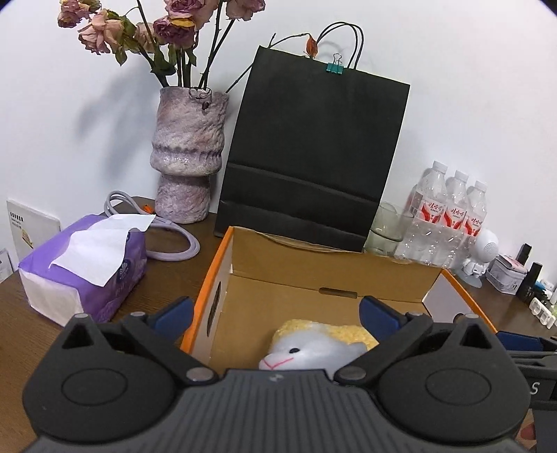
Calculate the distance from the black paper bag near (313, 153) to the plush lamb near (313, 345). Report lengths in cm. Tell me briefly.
31.1 centimeters or so.
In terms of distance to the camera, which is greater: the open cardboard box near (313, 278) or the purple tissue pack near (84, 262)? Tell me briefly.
the open cardboard box
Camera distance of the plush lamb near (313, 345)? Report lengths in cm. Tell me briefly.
Around 14.1 centimeters.
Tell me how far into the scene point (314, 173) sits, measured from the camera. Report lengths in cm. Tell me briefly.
Looks like 39.5 centimeters.
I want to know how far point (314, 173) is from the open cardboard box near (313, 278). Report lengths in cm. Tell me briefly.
It comes to 16.2 centimeters.
